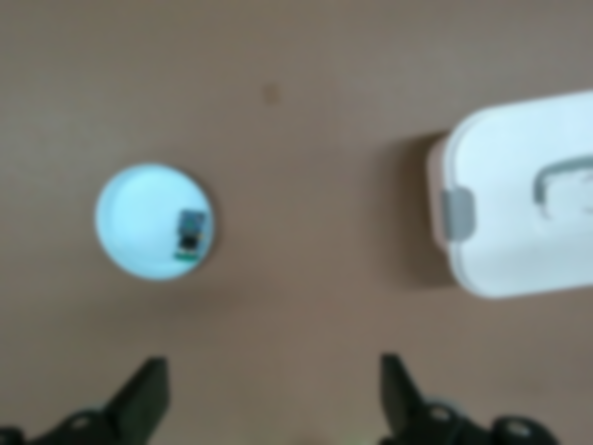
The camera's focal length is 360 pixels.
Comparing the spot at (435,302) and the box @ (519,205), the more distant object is the spot at (435,302).
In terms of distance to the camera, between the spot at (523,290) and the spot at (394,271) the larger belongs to the spot at (394,271).
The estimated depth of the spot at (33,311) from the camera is 24.3 inches.
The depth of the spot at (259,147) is 22.4 inches.
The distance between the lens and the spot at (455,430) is 3.8 inches.
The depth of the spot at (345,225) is 23.4 inches.
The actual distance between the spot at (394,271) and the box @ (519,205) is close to 9.1 inches.
